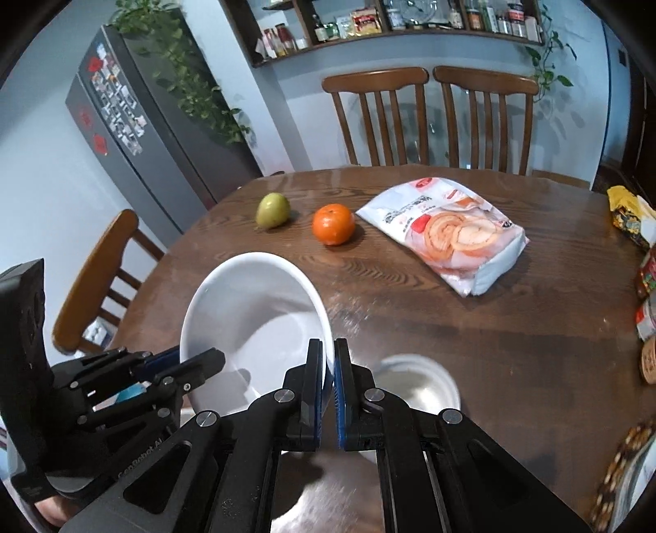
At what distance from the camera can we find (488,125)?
721mm

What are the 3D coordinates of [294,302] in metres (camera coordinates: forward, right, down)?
(0.173, -0.022, 0.015)

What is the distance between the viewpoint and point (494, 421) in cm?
17.3

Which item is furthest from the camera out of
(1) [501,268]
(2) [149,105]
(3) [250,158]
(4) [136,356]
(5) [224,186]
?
(3) [250,158]

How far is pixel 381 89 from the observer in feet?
2.531

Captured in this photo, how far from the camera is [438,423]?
0.068 m

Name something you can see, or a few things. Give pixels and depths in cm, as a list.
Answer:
- bowl (254, 324): 18.2 cm
- white snack bag (447, 234): 25.5 cm
- pale round dish (418, 381): 18.6 cm

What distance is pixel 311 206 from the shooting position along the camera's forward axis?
0.449m

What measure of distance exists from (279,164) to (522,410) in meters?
1.471

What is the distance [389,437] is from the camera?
62mm

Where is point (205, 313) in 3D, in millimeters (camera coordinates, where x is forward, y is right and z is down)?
(165, -86, 23)

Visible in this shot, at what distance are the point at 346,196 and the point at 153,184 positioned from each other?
1252 millimetres

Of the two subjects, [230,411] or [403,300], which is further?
[403,300]

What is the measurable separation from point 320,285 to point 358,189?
0.707 ft

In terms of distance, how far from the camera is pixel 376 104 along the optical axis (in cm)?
85.2

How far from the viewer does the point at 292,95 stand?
1.078 m

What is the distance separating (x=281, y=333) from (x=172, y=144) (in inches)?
46.16

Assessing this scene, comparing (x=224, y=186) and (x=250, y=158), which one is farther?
(x=250, y=158)
